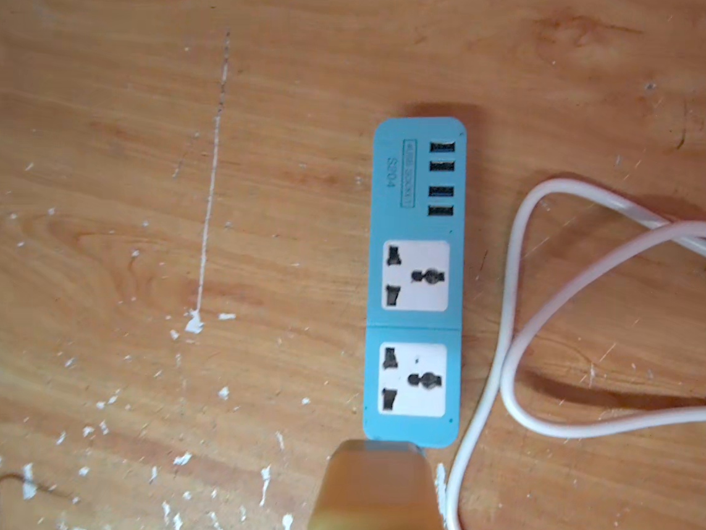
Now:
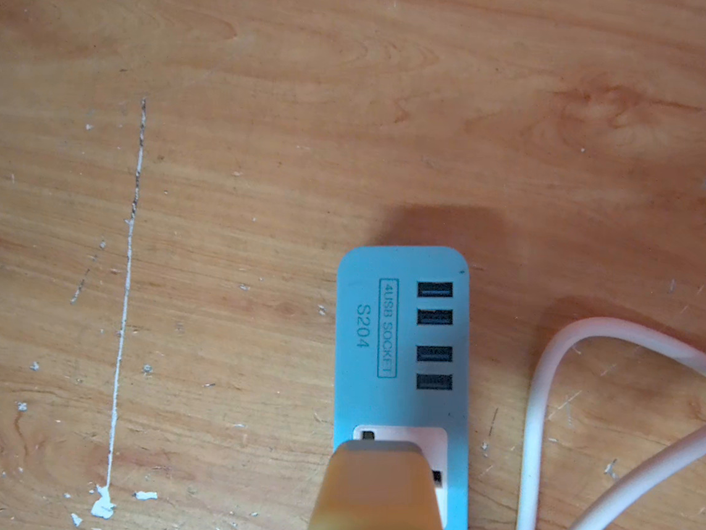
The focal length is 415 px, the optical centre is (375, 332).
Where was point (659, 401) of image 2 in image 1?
[606, 243]
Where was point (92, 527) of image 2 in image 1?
[186, 339]
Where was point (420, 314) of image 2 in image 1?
[432, 164]
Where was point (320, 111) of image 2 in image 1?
[359, 36]
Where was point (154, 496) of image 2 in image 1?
[232, 316]
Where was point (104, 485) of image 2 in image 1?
[195, 309]
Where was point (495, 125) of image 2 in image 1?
[489, 45]
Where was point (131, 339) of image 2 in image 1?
[216, 203]
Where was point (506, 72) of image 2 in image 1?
[498, 6]
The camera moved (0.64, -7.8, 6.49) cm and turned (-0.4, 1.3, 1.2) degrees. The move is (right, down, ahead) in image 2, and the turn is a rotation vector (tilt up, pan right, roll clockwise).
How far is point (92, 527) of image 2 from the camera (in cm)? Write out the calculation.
Match in image 1: (186, 339)
Lens distortion: small, but non-square pixels can throw off triangulation
Estimated depth ~ 18.9 cm
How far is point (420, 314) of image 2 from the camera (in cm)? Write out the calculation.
Match in image 1: (432, 164)
Lens distortion: small, but non-square pixels can throw off triangulation
Estimated depth ~ 15.3 cm
